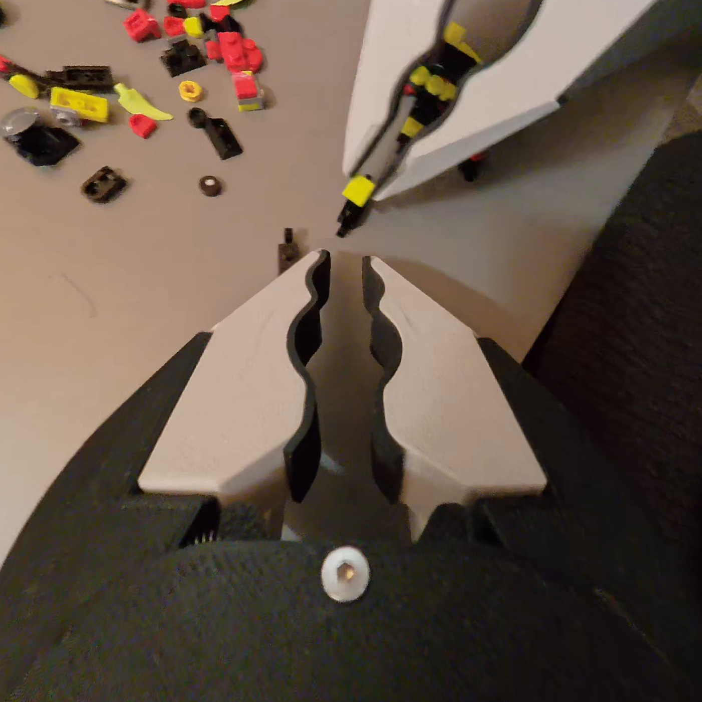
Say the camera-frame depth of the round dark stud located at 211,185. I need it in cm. around 15.0 cm
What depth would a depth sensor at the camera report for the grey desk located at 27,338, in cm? around 13.5 cm
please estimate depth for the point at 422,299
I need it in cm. around 10.7 cm
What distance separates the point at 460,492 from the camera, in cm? around 6.8 cm
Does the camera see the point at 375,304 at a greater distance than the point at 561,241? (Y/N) N
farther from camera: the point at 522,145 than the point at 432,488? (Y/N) Y
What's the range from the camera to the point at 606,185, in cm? around 19.9 cm
